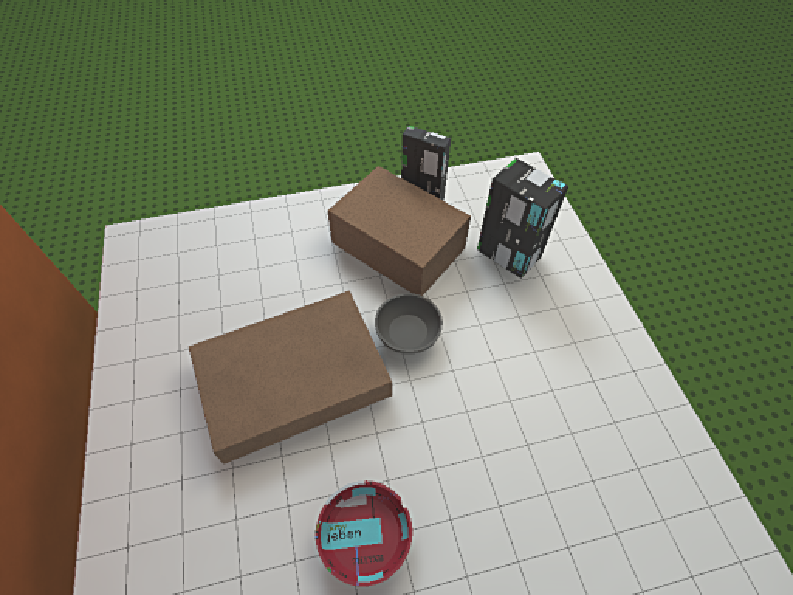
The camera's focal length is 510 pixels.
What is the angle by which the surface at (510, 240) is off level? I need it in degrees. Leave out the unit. 90
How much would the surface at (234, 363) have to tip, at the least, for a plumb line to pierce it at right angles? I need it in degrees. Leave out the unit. 0
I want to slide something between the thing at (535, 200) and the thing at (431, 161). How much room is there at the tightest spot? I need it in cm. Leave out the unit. 7.8
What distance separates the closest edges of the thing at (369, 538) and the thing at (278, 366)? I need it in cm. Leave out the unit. 8.3
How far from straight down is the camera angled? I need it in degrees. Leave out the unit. 34
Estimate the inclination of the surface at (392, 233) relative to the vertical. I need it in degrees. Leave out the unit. 90
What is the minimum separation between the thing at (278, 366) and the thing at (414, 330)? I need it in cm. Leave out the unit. 1.1
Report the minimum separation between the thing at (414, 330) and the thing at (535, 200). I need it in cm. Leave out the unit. 13.0
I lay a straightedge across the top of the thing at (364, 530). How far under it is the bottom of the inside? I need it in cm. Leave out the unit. 2.2
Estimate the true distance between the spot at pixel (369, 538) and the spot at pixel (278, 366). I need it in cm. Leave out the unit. 21.3
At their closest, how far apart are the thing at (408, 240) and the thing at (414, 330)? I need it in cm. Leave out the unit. 1.4
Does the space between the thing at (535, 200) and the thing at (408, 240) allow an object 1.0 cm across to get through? Yes.
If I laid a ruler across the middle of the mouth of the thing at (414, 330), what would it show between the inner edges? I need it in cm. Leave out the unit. 8.0
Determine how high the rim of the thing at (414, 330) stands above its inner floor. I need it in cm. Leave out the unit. 2.4
